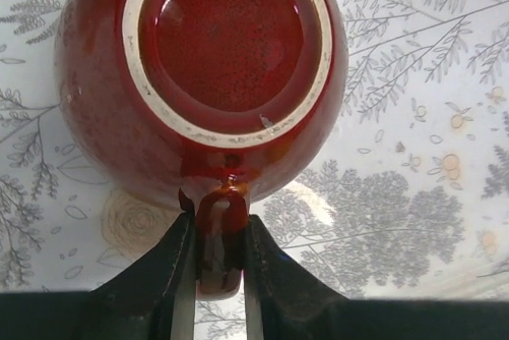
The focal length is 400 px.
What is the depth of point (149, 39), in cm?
10.5
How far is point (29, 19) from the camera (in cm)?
16.5
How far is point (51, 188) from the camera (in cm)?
17.5
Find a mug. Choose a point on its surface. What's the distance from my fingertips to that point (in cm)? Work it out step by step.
Where the fingertips would meet: pixel (221, 222), depth ≈ 14.9 cm
Mug: pixel (202, 50), depth ≈ 10.8 cm
Ahead = object depth - fingertip depth = 10.8 - 14.9 = -4.1 cm
Right of the fingertips ≈ -0.5 cm
Down from the fingertips ≈ -5.1 cm
Straight-line distance = √(ahead² + right² + down²) = √((-4.1)² + (-0.5)² + (-5.1)²) = 6.6 cm
